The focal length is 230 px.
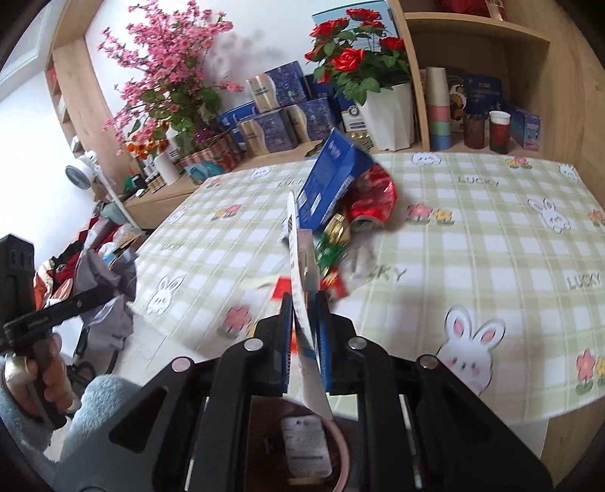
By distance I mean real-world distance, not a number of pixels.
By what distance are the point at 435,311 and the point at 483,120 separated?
0.583 m

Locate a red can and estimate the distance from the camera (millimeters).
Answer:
[373, 201], 313 millimeters

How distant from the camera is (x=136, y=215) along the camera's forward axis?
4.693 feet

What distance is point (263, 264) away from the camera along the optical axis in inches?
14.19

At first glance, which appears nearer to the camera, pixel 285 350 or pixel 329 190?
pixel 285 350

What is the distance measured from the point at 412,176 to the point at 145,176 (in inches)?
72.02

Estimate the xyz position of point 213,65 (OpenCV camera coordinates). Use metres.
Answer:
(-0.452, -0.890, 0.856)

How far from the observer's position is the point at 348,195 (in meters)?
0.337

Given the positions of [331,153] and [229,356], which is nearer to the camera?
[229,356]

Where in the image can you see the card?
(298,289)

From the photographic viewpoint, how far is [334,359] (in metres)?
0.073

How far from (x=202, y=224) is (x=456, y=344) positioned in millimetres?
563

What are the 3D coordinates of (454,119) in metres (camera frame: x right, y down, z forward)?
(0.493, -0.401, 0.561)

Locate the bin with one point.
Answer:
(340, 450)

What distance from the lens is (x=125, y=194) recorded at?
4.943 ft

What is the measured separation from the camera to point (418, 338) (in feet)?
0.666

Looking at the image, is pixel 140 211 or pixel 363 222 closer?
pixel 363 222

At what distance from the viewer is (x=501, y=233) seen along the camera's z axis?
0.250m

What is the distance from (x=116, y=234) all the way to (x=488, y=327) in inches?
69.73

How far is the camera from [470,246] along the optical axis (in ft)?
0.845

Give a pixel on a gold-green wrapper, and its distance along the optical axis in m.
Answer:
[333, 231], 0.303 m
